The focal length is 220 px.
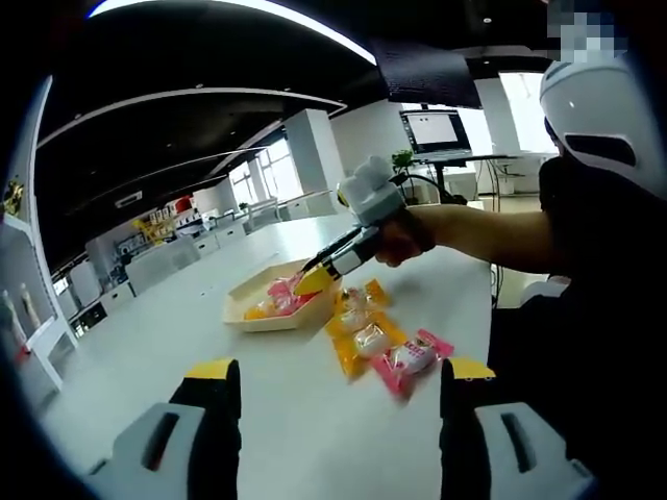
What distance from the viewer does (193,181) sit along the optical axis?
504.3 centimetres

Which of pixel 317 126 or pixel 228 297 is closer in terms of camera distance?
pixel 228 297

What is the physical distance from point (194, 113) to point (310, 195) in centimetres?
248.7

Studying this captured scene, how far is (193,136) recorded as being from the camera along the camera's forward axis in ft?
10.068

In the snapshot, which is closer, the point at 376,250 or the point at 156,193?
the point at 376,250

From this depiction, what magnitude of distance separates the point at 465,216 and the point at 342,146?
5.282 meters

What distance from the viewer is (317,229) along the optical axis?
0.825 meters

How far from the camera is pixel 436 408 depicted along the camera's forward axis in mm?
128

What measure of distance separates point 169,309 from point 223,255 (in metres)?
0.466

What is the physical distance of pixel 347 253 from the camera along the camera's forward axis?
26.2 cm

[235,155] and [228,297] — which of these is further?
[235,155]

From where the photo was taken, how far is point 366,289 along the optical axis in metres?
0.299

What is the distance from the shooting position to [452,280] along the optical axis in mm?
286

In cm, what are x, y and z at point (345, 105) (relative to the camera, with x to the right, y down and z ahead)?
(12.3, -343.6, 427.1)

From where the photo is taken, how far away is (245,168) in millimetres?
5261

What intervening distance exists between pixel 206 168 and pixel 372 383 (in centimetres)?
665.6

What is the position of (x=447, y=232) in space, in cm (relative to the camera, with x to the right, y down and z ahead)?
(15.1, -3.0, 28.2)
